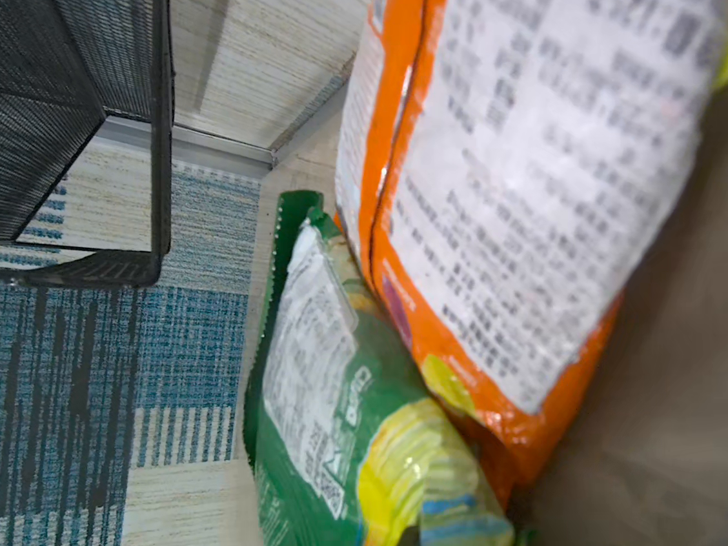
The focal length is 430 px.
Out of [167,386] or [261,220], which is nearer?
[261,220]

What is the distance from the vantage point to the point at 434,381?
83 mm

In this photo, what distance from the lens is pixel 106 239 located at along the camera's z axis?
575mm

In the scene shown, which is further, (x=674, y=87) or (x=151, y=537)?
(x=151, y=537)

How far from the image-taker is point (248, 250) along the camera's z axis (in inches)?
24.68

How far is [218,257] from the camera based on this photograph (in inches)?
24.20

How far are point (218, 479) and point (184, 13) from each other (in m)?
0.53

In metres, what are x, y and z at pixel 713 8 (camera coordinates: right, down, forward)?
(0.034, -0.024, 0.038)

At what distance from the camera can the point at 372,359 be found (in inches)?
3.85

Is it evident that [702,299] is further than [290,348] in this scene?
No

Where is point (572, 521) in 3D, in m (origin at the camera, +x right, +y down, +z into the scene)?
(0.040, 0.046, 0.076)

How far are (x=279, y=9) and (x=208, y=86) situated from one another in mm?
162

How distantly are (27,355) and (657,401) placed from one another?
2.096 ft

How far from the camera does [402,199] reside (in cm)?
8.6

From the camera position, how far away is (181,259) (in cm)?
60.1

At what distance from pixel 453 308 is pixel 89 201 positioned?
588 mm

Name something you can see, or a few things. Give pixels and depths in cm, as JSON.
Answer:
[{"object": "orange packet", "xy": [516, 189], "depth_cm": 6.0}]

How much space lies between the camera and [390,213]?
0.297 ft
